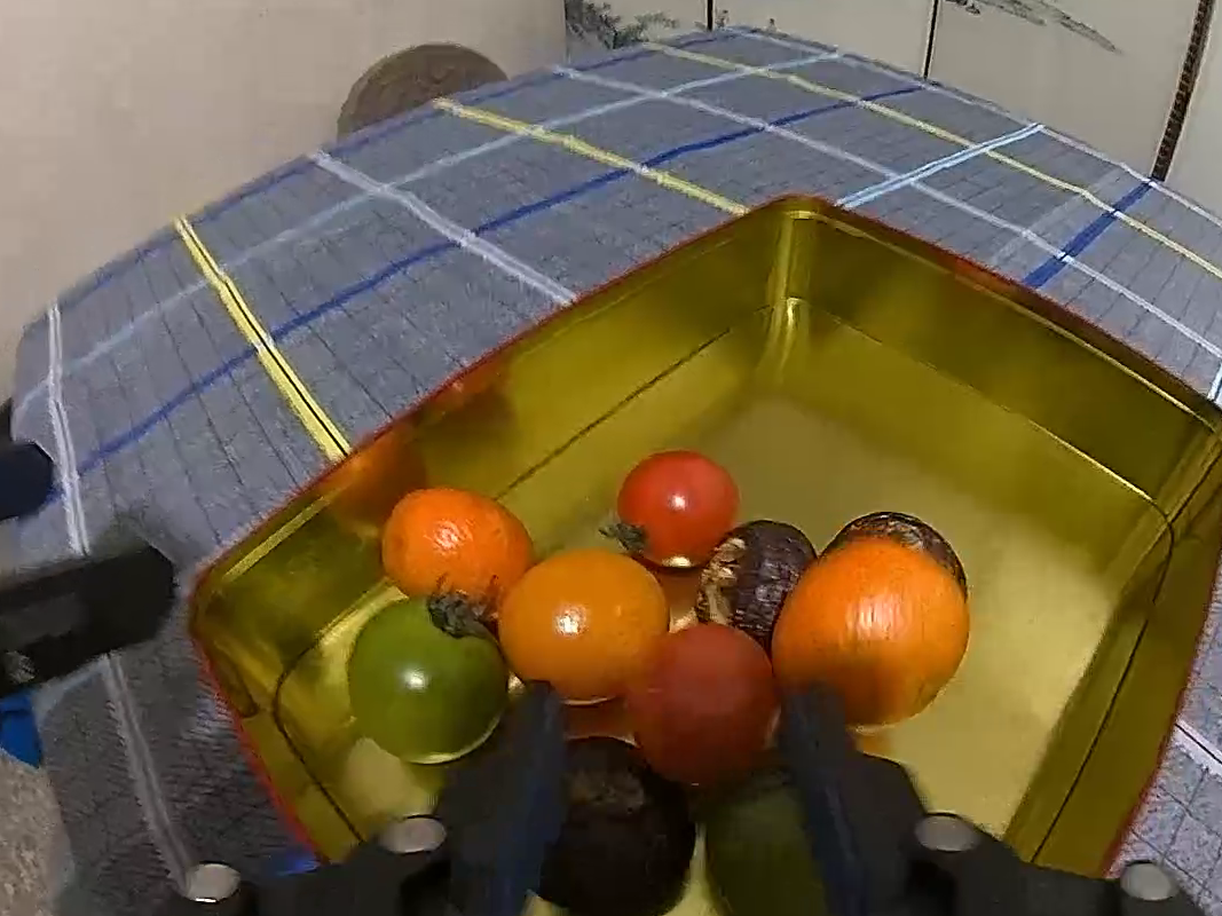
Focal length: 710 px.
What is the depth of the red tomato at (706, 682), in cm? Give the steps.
Real size ≈ 3.2 cm
Edge pixels: (682, 780), (721, 625)
Size in pixels = √((721 − 682)² + (780 − 625)²) = 160 px
Depth = focal length × real size / size in pixels = 710 × 3.2 / 160 = 14.2 cm
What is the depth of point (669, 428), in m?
0.223
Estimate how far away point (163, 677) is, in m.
0.166
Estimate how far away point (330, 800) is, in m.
0.146
